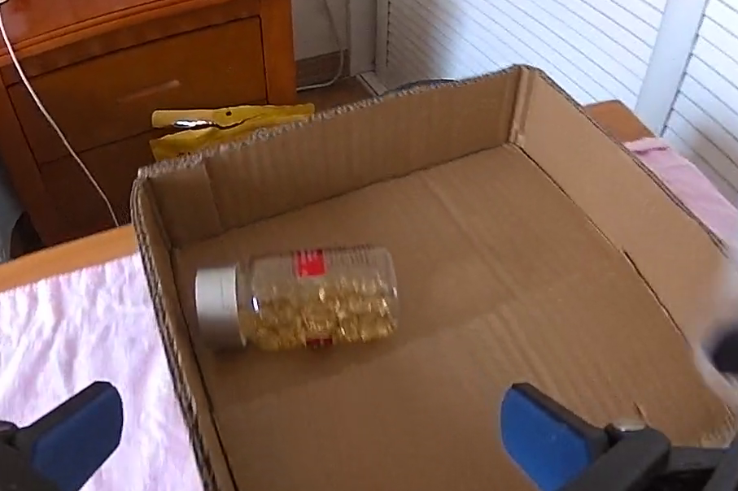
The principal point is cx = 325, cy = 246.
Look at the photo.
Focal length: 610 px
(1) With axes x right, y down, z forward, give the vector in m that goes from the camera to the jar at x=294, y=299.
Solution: -0.008, 0.025, 0.274
